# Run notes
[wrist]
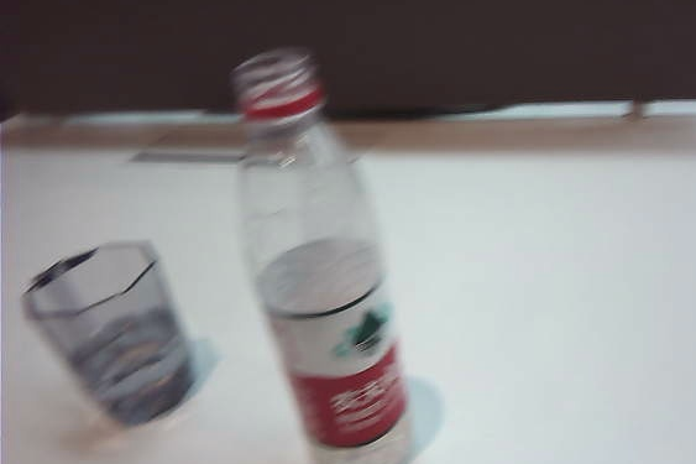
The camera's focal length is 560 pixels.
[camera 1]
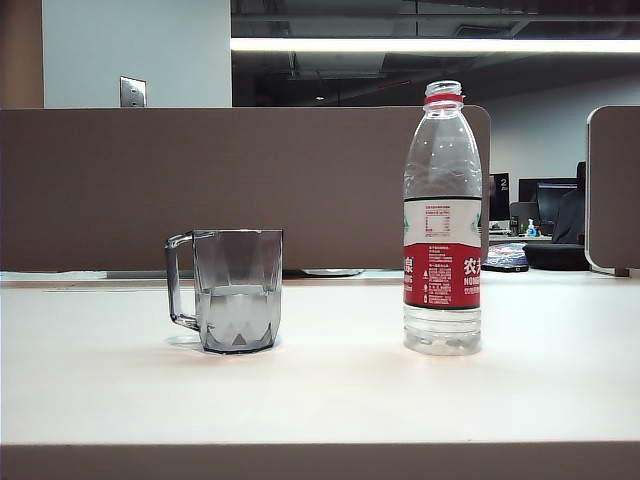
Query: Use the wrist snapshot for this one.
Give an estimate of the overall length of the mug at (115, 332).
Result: 125 mm
